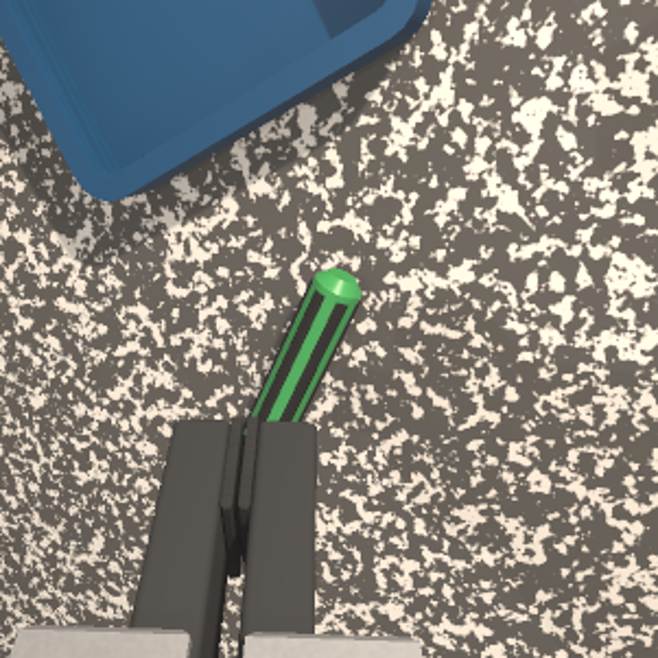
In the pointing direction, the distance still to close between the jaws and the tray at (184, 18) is 5 inches.
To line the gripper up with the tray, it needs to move 1 inch to the left.
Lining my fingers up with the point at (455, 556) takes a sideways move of 2 inches to the right.
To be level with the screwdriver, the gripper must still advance 3 inches.
